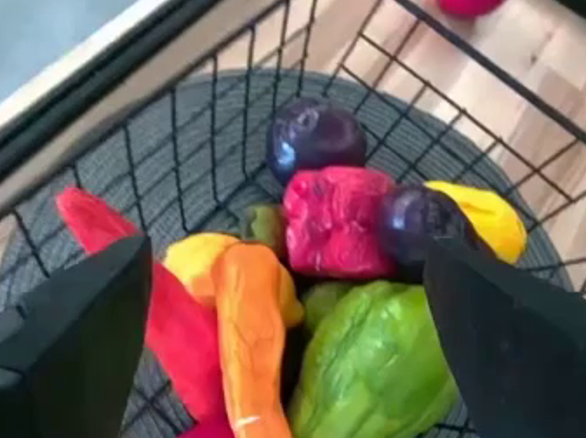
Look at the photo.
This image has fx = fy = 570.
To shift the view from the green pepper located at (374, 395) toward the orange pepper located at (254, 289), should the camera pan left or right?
left
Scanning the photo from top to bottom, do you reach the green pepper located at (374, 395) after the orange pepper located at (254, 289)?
yes
